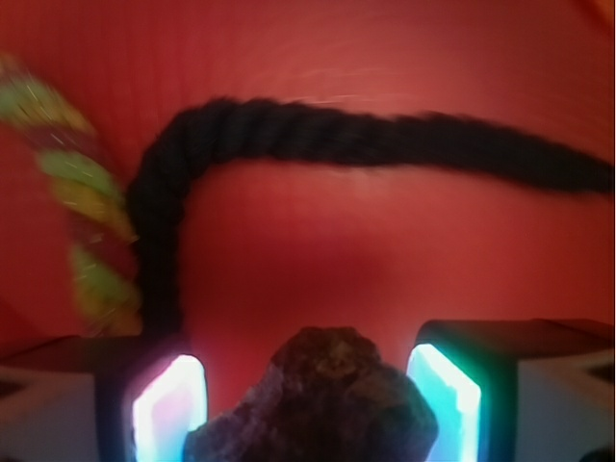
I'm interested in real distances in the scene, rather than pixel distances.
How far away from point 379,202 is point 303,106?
0.04 m

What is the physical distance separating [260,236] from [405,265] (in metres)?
0.05

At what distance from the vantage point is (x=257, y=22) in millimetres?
91

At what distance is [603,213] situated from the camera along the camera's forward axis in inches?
4.36

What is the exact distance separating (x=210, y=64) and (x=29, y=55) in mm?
61

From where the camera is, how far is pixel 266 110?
0.10 m

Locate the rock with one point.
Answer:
(322, 408)

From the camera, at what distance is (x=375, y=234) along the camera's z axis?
4.37 inches

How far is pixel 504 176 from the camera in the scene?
0.11m

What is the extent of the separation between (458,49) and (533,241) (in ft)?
0.24

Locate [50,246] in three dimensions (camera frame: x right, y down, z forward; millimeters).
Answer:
(-85, 4, 107)

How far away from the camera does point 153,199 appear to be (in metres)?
0.10

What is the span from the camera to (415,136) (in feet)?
0.34

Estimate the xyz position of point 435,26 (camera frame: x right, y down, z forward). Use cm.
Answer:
(4.4, -6.4, 9.2)

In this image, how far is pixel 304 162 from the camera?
105 millimetres
